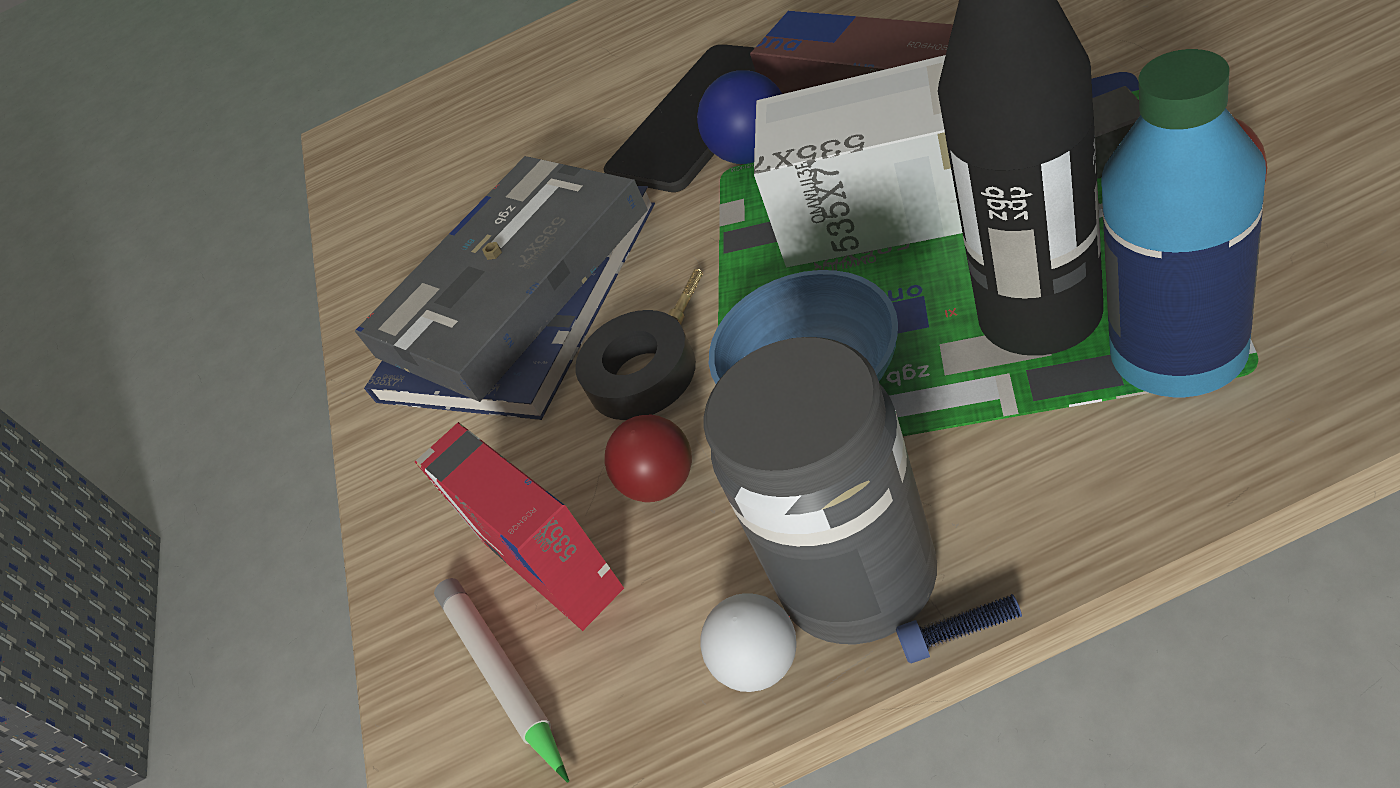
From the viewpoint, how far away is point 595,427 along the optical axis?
22.90 inches

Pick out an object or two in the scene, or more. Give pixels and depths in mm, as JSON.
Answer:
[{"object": "marker", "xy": [499, 672], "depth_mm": 483}, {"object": "jar", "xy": [823, 487], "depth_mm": 370}]

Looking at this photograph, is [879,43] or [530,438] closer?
[530,438]

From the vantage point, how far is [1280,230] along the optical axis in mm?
523

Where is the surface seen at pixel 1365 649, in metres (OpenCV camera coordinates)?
(0.747, 0.287, 1.207)

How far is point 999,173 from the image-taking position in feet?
1.44

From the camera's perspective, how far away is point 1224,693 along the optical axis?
1224 mm

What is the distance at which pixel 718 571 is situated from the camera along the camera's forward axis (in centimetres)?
49.7

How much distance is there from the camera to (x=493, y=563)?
543mm

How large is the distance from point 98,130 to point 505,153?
10.029ft

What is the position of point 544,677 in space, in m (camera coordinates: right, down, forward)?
(-0.071, 0.129, 0.490)

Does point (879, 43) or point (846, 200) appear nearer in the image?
point (846, 200)

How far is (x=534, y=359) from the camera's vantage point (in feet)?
2.00

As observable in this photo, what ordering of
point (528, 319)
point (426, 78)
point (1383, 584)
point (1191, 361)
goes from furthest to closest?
point (1383, 584)
point (426, 78)
point (528, 319)
point (1191, 361)

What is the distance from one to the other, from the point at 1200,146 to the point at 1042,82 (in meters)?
0.06

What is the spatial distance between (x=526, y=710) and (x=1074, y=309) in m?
0.31

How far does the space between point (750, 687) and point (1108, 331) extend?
9.56 inches

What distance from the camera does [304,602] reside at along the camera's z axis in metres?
1.75
